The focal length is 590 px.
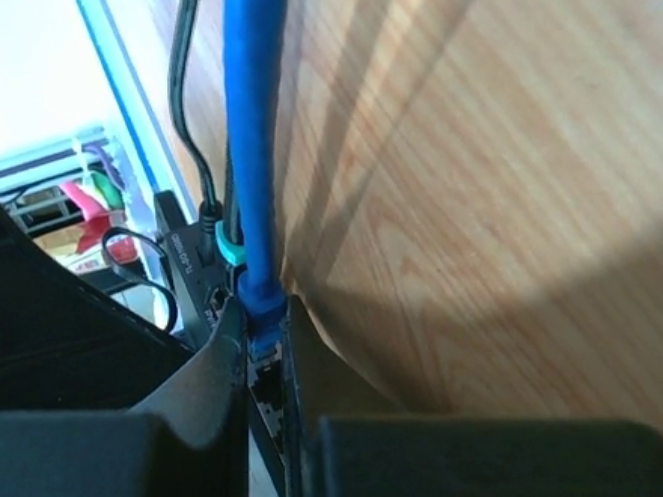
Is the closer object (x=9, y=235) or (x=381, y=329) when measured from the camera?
(x=381, y=329)

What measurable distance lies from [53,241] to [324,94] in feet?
2.503

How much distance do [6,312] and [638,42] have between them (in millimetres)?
181

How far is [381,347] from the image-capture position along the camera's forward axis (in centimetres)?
11.6

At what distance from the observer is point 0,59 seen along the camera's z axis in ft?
1.427

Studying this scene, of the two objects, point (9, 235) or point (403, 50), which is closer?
point (403, 50)

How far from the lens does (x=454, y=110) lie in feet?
0.224

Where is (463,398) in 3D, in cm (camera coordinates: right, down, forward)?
(2.0, 2.3, 9.2)

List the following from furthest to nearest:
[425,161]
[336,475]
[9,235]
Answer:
[9,235] → [425,161] → [336,475]

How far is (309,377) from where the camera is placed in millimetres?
93

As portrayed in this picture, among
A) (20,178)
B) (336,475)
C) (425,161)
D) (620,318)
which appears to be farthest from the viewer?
(20,178)

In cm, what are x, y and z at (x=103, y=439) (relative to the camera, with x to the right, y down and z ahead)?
(-1.3, 1.1, 3.3)

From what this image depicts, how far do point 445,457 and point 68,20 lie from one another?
19.23 inches

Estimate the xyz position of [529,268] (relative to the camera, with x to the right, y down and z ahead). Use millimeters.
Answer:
(22, 2, 67)

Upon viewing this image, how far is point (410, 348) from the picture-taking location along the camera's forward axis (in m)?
0.104

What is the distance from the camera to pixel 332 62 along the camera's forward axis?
9.1cm

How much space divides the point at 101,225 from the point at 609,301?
806mm

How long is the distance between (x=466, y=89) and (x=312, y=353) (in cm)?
5.5

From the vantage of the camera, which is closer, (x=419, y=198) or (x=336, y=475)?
(x=336, y=475)

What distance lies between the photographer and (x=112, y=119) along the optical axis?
0.449 meters

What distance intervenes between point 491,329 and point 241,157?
47 millimetres

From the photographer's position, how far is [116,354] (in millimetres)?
195

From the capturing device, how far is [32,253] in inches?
6.95
